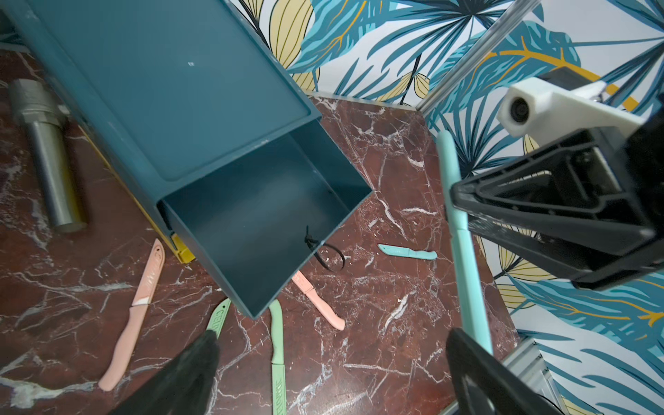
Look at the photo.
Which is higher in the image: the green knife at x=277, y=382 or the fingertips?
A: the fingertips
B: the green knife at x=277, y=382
A: the fingertips
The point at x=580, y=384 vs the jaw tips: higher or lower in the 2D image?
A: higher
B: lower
B: lower
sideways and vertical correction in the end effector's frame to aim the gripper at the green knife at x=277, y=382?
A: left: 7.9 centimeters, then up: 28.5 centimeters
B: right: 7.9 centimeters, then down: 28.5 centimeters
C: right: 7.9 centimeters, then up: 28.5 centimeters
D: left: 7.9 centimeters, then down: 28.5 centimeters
D: left: 7.9 centimeters, then down: 28.5 centimeters
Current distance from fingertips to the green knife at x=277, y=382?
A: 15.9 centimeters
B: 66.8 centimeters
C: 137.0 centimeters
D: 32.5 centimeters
D: 32.5 centimeters
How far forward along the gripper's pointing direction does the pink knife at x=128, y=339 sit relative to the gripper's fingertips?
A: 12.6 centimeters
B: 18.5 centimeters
A: 12.6 centimeters
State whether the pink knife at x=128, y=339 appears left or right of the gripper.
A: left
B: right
A: left
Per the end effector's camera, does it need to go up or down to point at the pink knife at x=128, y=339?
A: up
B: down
B: down
